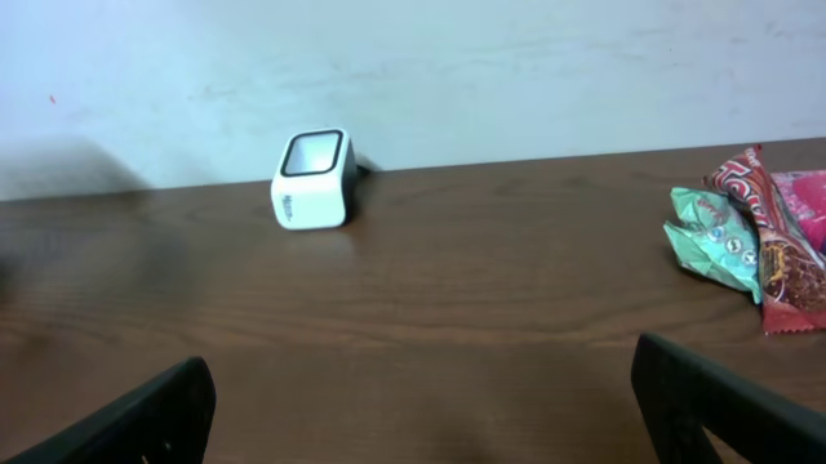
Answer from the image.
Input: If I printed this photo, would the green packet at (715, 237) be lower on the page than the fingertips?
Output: No
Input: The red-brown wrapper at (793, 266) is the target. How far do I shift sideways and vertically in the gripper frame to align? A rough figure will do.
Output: Right by 10 in, down by 3 in
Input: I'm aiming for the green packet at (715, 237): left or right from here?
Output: Right
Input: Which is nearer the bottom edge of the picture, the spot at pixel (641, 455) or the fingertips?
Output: The spot at pixel (641, 455)
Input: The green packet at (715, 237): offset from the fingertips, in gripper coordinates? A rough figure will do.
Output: Right by 9 in, down by 3 in, forward by 9 in
